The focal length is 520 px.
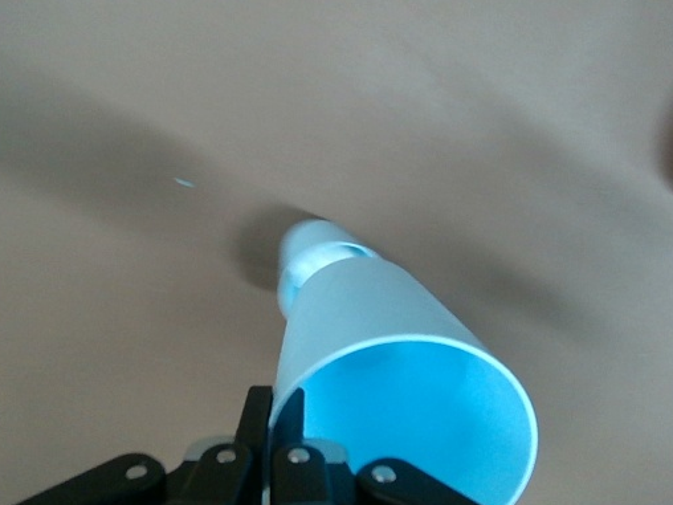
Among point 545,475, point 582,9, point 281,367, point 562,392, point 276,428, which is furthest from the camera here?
point 545,475

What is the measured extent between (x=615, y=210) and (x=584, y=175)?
52 mm

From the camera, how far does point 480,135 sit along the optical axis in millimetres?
432

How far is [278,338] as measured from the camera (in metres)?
0.465

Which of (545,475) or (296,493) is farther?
(545,475)

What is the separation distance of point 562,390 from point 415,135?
0.329 m

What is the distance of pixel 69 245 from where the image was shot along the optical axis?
39.4cm

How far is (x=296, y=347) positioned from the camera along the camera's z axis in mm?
155

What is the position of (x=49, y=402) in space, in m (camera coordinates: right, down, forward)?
(-0.254, 0.133, 0.441)

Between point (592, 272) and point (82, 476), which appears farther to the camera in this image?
point (592, 272)

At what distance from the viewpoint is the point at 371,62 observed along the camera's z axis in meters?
0.391

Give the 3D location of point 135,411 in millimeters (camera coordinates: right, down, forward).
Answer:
(-184, 146, 462)

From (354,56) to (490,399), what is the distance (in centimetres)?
29.6

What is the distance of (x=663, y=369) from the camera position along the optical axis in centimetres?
58.0

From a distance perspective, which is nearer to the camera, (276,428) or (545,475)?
(276,428)

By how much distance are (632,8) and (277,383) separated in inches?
17.15

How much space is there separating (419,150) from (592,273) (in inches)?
8.82

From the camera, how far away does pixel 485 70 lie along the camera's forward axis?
412 mm

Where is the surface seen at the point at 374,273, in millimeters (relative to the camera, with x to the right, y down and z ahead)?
(14, 8, 196)

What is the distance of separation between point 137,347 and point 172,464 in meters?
0.135

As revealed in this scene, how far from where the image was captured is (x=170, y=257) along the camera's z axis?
41.5 centimetres

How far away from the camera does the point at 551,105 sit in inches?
17.12

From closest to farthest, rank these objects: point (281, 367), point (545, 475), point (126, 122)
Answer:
point (281, 367) → point (126, 122) → point (545, 475)
